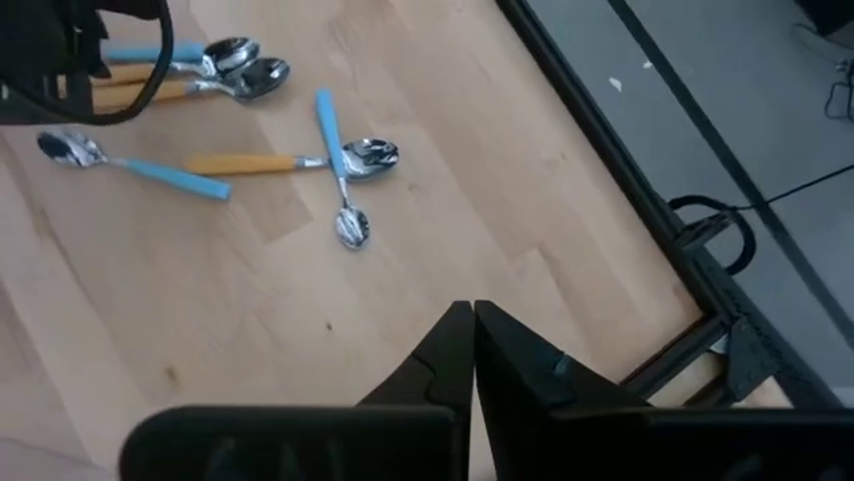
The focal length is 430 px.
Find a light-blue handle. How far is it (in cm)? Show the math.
Position in the image: (196, 185)
Edge pixels: (122, 162), (230, 193)
Span in pixels = √((230 - 122)² + (193 - 162)²) = 112 px
Physical span ≈ 9.7 cm
Distance from the camera = focal length · physical span / span in pixels = 430 · 9.7 / 112 = 37.2 cm
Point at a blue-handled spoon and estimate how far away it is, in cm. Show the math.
Position in the image: (70, 147)
Edge pixels: (38, 141), (228, 184)
Span in pixels = √((228 - 38)² + (184 - 141)²) = 195 px
Physical span ≈ 15.8 cm
Distance from the camera = focal length · physical span / span in pixels = 430 · 15.8 / 195 = 34.8 cm
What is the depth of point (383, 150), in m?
0.40
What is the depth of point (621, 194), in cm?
46.5
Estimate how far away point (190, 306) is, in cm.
36.0
